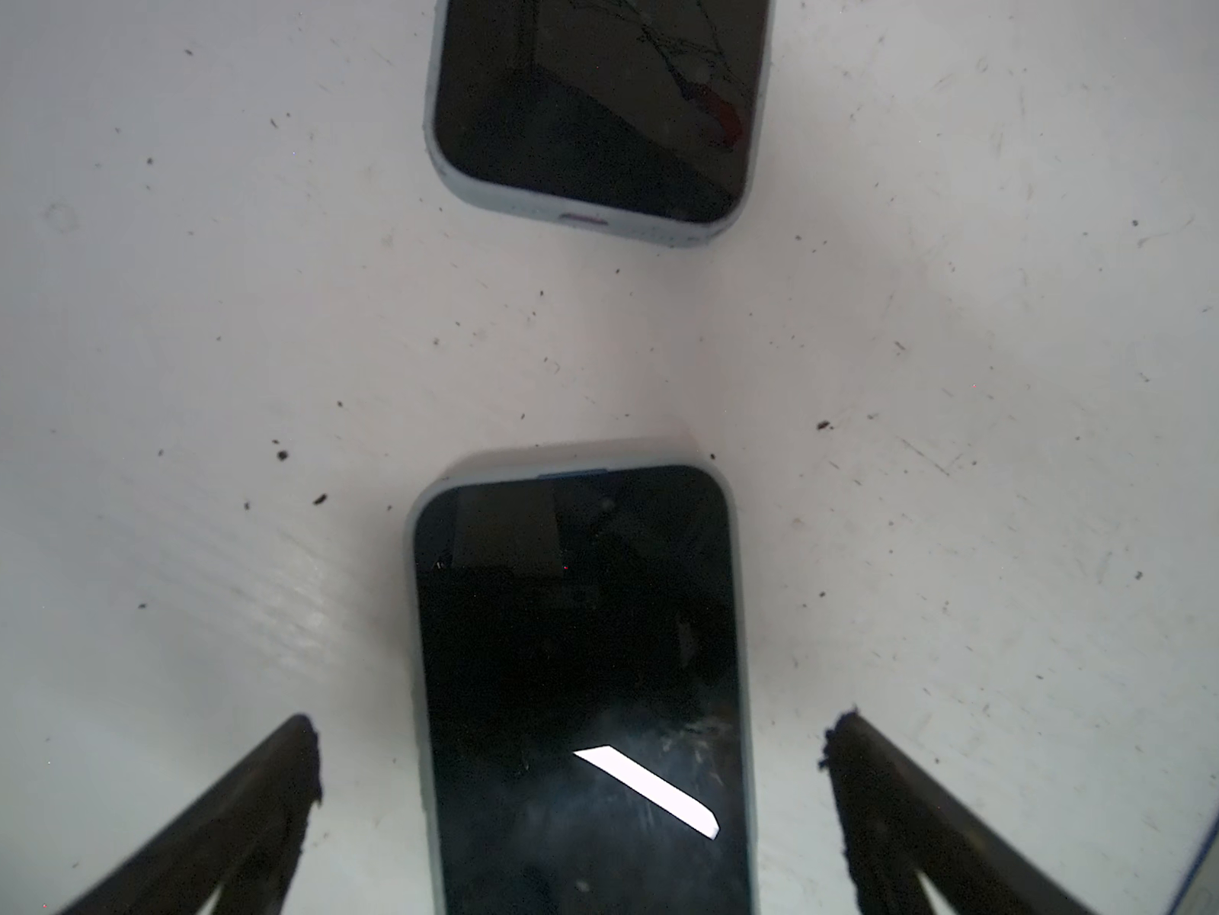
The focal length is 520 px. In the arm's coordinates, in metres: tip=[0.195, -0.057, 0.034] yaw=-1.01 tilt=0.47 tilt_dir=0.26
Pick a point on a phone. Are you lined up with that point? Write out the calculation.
Phone: pixel (591, 103)
Where the gripper would land: (552, 690)
Gap right in the image ≈ 0.009 m
Gap up in the image ≈ 0.120 m
Image right, in the arm's axes = (cos(yaw), sin(yaw)) = (cos(-1.01), sin(-1.01)) = (0.532, -0.847)
Image up, in the arm's axes = (-sin(yaw), cos(yaw)) = (0.847, 0.532)
Move = gap right · image right + gap up · image up = 0.009 · (0.532, -0.847) + 0.120 · (0.847, 0.532) = (0.106, 0.056) m
New position = tip + move = (0.195, -0.057) + (0.106, 0.056) = (0.301, -0.001) m
Length of the move = √(0.106² + 0.056²) = 0.120 m
Lined up (within 0.02 m)? 0.120 ≥ 0.02, so no
